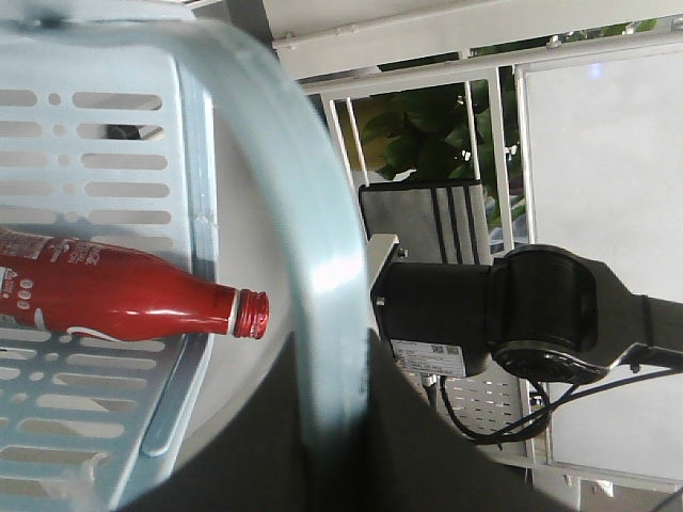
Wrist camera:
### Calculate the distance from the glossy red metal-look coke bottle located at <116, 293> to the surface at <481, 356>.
10.8 inches

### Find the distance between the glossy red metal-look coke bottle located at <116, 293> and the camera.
The depth is 10.5 inches.

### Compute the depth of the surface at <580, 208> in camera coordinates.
About 42.2 inches from the camera.

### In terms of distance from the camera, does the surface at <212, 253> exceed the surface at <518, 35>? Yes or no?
no

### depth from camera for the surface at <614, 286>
The depth is 16.0 inches.

